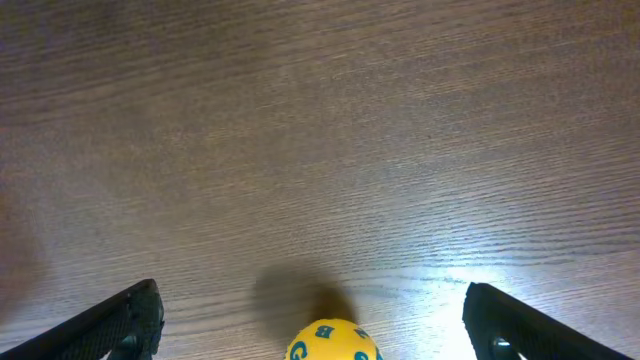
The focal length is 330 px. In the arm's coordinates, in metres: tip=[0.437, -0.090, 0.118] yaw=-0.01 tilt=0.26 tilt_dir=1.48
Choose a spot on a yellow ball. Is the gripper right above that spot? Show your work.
Yellow ball: at (333, 343)
Spot straight below the gripper: (314, 198)
Offset right in the picture ~ 0.012 m
Offset up in the picture ~ -0.077 m
Picture right, in the arm's axes = (cos(yaw), sin(yaw)) = (cos(-0.01), sin(-0.01)) = (1.000, -0.010)
Picture up, in the arm's axes = (-sin(yaw), cos(yaw)) = (0.010, 1.000)
Move = offset right * picture right + offset up * picture up = 0.012 * (1.000, -0.010) + (-0.077) * (0.010, 1.000) = (0.011, -0.077) m
New position = tip + move = (0.437, -0.090) + (0.011, -0.077) = (0.448, -0.167) m
Length of the move = sqrt(0.011**2 + (-0.077)**2) = 0.078 m
Lined up (within 0.02 m)? 0.078 >= 0.02, so no
